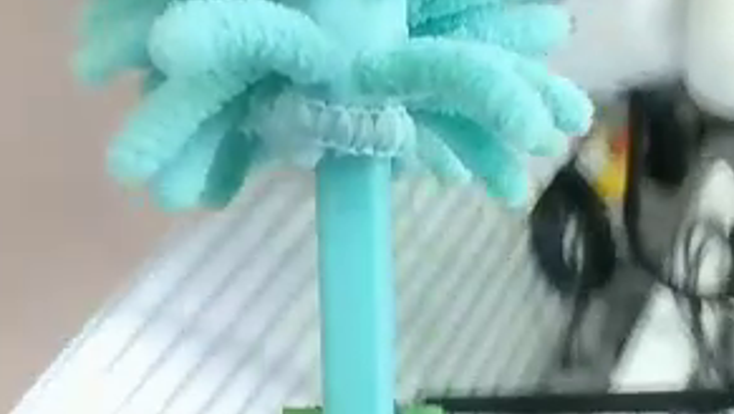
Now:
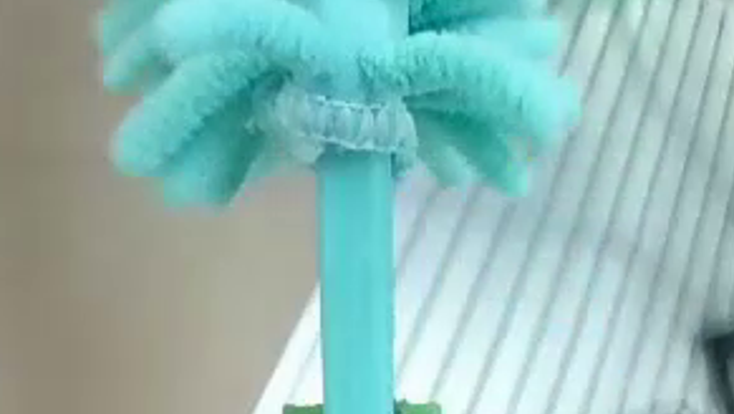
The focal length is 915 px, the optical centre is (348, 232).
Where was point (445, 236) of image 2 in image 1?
[158, 353]
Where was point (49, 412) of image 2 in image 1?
out of view
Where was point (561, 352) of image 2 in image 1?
out of view
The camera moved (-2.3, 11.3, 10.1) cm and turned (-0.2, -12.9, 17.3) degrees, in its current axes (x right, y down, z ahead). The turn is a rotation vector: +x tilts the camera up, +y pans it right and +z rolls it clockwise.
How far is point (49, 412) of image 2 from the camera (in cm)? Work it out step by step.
Match in image 1: out of view, so can't triangulate
Estimated depth: about 36.8 cm
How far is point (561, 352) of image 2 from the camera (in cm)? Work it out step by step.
Match in image 1: out of view, so can't triangulate
Estimated depth: about 66.7 cm
